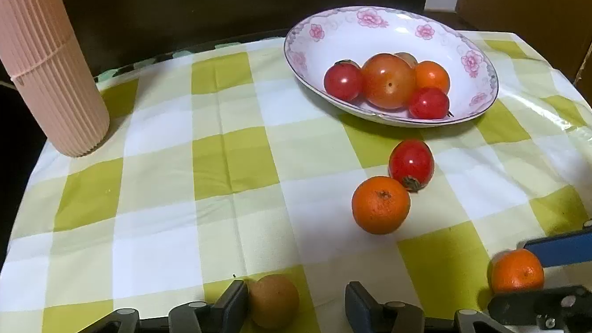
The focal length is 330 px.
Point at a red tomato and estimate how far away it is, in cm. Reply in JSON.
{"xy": [411, 164], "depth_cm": 19.3}
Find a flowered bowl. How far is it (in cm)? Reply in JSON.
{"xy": [388, 32], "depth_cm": 29.8}
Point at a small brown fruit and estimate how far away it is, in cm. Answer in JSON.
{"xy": [274, 301], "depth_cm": 15.1}
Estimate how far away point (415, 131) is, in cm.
23.8
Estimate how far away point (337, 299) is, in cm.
17.1
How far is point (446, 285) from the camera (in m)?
0.17
